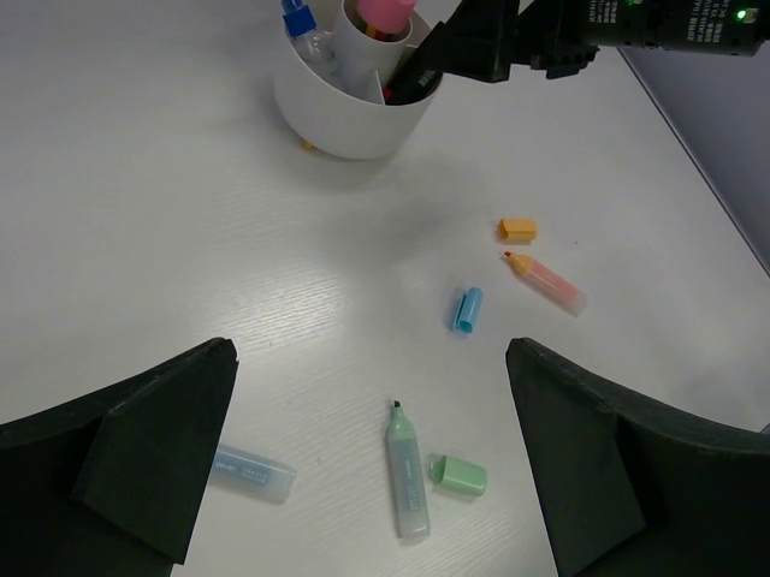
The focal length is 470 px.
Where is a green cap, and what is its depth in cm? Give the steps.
Position in the image: (458, 475)
Endpoints: (430, 467), (486, 484)
Size in pixels = √((486 − 430)² + (484 − 467)²) = 59 px
True size ≈ 4.7 cm
Distance = focal length × true size ÷ size in pixels = 470 × 4.7 ÷ 59 = 37.4 cm
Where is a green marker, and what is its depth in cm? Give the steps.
Position in the image: (413, 522)
Endpoints: (397, 401), (415, 537)
Size in pixels = √((415 − 397)² + (537 − 401)²) = 137 px
True size ≈ 10.2 cm
Distance = focal length × true size ÷ size in pixels = 470 × 10.2 ÷ 137 = 35.0 cm
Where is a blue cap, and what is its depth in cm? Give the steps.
Position in the image: (472, 301)
Endpoints: (461, 331), (475, 288)
Size in pixels = √((475 − 461)² + (331 − 288)²) = 45 px
True size ≈ 4.3 cm
Distance = focal length × true size ÷ size in pixels = 470 × 4.3 ÷ 45 = 44.9 cm
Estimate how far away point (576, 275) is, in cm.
51.7
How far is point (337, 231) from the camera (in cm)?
43.1
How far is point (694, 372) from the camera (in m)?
0.53
